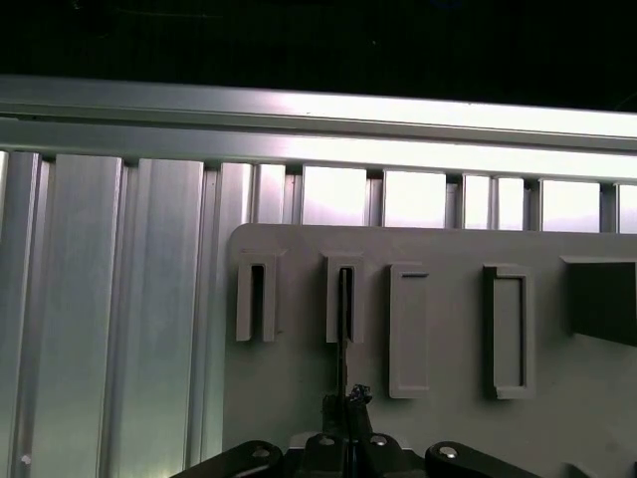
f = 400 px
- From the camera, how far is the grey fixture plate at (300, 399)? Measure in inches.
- approx. 7.1 inches
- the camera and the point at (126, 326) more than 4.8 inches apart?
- yes
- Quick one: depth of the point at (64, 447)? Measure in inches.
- approx. 7.1 inches
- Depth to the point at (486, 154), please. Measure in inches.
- approx. 7.7 inches
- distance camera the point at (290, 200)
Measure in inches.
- approx. 7.5 inches
